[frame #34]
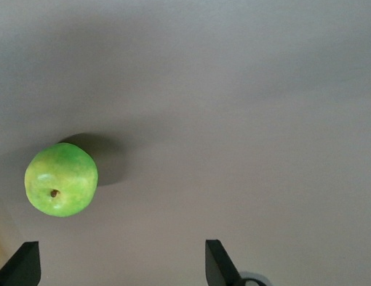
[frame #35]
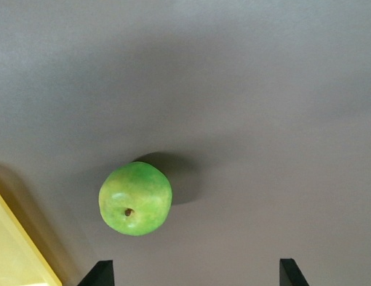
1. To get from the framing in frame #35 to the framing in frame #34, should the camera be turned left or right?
Right
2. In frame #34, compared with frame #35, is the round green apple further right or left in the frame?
Left
